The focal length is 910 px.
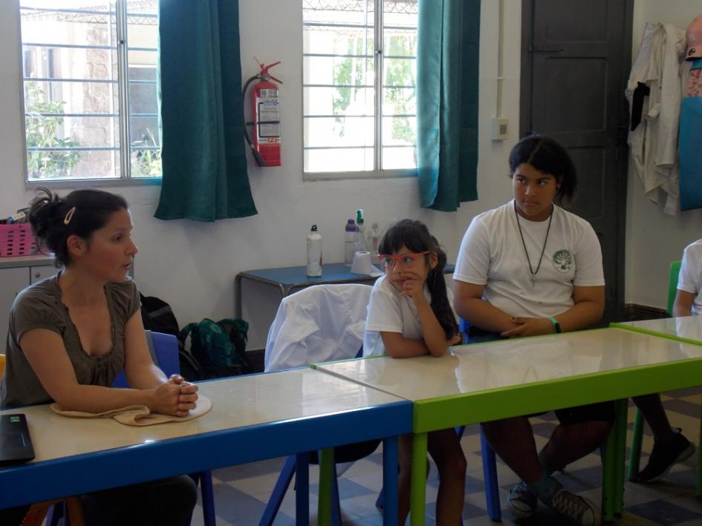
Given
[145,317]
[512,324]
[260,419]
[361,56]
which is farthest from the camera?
[361,56]

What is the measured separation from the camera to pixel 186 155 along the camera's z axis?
4.11 metres

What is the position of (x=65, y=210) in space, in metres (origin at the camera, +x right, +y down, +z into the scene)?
(-0.63, -0.12, 2.00)

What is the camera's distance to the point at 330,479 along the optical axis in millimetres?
2141

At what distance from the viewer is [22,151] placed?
386cm

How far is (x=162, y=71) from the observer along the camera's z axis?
158 inches

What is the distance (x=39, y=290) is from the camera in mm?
1948

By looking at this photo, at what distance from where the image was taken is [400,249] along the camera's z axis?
2367 millimetres

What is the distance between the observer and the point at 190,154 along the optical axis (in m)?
4.11

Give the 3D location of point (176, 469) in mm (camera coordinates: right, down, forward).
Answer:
(-310, 367, 1611)

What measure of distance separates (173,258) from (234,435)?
105 inches

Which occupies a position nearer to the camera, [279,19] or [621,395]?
[621,395]

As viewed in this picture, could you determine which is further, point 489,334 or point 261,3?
point 261,3

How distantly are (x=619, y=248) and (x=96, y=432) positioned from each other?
14.7 feet

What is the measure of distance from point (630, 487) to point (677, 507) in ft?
0.64

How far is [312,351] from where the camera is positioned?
275cm

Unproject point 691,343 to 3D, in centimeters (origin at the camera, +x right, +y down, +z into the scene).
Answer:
(96, 23, 256)

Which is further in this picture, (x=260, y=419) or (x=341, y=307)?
(x=341, y=307)

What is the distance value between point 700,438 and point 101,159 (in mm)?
2750

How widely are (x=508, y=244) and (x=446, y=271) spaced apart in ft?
5.62

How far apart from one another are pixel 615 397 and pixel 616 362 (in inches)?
5.4

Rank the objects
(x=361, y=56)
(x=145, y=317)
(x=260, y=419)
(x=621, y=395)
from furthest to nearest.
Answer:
(x=361, y=56), (x=145, y=317), (x=621, y=395), (x=260, y=419)

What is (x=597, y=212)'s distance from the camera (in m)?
5.49
